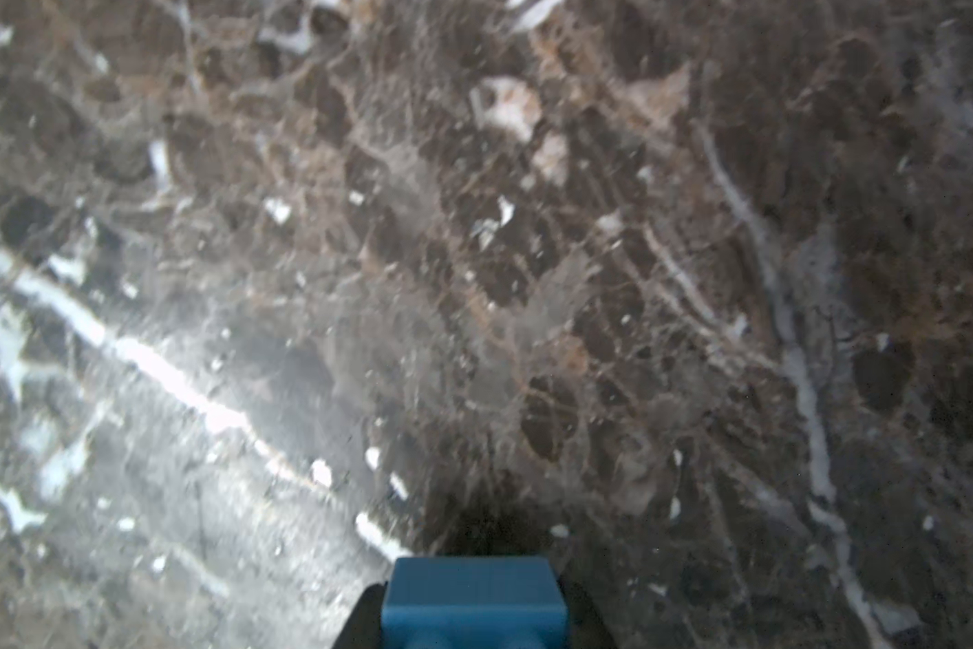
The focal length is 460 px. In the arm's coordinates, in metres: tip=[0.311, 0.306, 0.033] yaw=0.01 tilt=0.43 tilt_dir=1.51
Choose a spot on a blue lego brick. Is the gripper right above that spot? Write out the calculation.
Blue lego brick: pixel (472, 648)
Spot straight below the gripper: (468, 608)
Error right in the picture ≈ 0.000 m
Error up in the picture ≈ 0.003 m
Picture right, in the arm's axes = (cos(yaw), sin(yaw)) = (cos(0.01), sin(0.01)) = (1.000, 0.010)
Picture up, in the arm's axes = (-sin(yaw), cos(yaw)) = (-0.010, 1.000)
Move = error right × picture right + error up × picture up = 0.000 × (1.000, 0.010) + 0.003 × (-0.010, 1.000) = (0.000, 0.003) m
New position = tip + move = (0.311, 0.306) + (0.000, 0.003) = (0.311, 0.309) m
Distance to move = √(0.000² + 0.003²) = 0.003 m
Lined up (within 0.02 m)? 0.003 < 0.02, so yes
